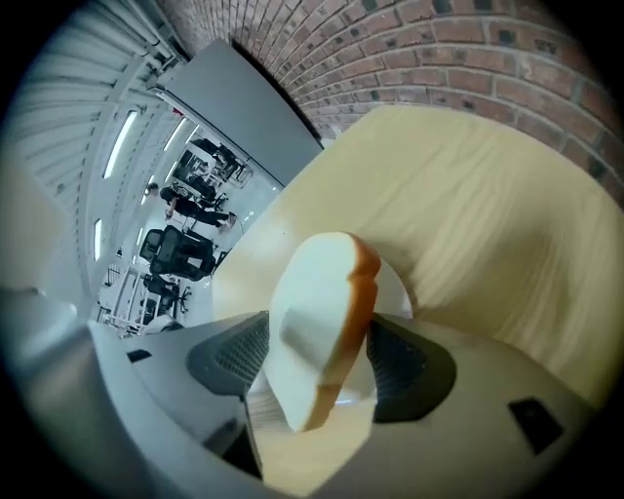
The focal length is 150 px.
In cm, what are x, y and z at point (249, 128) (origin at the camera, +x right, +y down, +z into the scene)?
(-47.8, -90.3, 88.4)

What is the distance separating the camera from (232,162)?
10.881 feet

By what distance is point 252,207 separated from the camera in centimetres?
236.4

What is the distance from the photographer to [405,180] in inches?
6.00

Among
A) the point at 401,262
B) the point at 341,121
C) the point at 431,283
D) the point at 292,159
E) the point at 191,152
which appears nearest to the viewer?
the point at 431,283

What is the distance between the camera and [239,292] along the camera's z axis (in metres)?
0.250

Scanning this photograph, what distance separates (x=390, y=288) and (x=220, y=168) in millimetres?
4547

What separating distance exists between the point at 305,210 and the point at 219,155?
4.359 metres

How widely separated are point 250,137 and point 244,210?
1.802 m

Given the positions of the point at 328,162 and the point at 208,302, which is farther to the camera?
the point at 208,302

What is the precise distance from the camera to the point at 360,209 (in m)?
0.174

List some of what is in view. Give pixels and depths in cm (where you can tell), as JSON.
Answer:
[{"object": "plate", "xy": [398, 293], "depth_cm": 10.7}, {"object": "yellow worktop", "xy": [487, 224]}]

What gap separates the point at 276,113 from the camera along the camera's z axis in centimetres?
89.8

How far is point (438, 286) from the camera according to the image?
97mm

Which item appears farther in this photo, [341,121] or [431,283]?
[341,121]

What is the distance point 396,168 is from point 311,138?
1321 mm

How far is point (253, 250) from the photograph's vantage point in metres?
0.283

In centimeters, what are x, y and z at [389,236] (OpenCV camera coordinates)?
(7.8, -1.1, 13.9)
